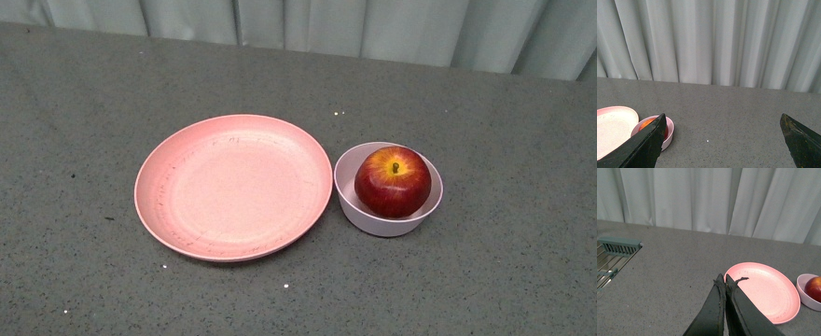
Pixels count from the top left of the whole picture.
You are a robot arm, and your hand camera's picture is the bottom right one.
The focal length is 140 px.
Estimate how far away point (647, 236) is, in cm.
68.7
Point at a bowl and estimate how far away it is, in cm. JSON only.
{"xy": [805, 294], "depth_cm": 39.8}
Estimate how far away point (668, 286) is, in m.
0.443
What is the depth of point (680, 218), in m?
0.739
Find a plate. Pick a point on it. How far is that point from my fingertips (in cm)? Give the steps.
Where the fingertips would meet: at (722, 279), depth ≈ 10.2 cm
Plate: at (764, 290), depth ≈ 44.5 cm
Ahead = object depth - fingertip depth = 44.5 - 10.2 = 34.3 cm
Right of the fingertips ≈ 16.9 cm
Down from the fingertips ≈ 9.8 cm
Total distance = sqrt(ahead^2 + right^2 + down^2) = sqrt(34.3^2 + 16.9^2 + 9.8^2) = 39.5 cm
